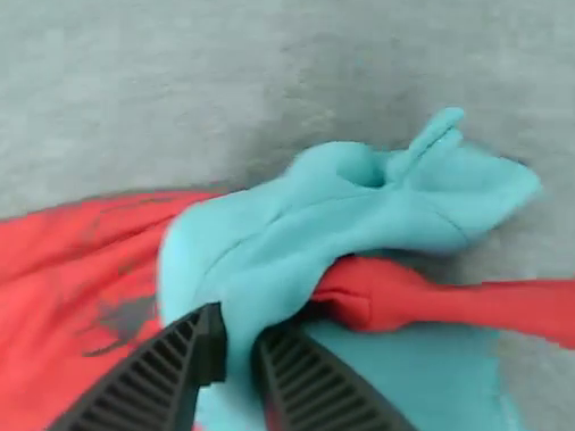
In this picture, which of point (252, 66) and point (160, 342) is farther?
point (252, 66)

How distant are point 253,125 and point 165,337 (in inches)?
7.87

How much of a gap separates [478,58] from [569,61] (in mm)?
48

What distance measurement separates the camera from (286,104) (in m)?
0.300

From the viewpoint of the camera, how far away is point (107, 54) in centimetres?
31.2

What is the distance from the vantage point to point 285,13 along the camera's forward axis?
1.014 ft

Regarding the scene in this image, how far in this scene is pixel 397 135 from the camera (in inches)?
11.52

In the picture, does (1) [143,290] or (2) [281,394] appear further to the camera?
(1) [143,290]

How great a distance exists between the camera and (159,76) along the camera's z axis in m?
0.307

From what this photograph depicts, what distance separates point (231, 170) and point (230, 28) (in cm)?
8.6

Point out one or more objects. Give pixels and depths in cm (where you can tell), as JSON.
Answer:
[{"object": "red shirt", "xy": [13, 309], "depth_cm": 26.1}, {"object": "teal shirt", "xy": [353, 208]}]

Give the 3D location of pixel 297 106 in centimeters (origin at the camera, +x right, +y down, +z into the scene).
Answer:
(0.5, -6.3, 29.9)

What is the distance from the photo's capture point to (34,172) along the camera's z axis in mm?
301

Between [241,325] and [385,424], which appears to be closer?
[385,424]

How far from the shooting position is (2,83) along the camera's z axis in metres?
0.313

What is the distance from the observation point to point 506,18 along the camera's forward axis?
300 millimetres

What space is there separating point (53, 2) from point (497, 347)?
1.078ft

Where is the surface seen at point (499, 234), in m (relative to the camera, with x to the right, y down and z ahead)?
(0.113, 0.010, 0.280)
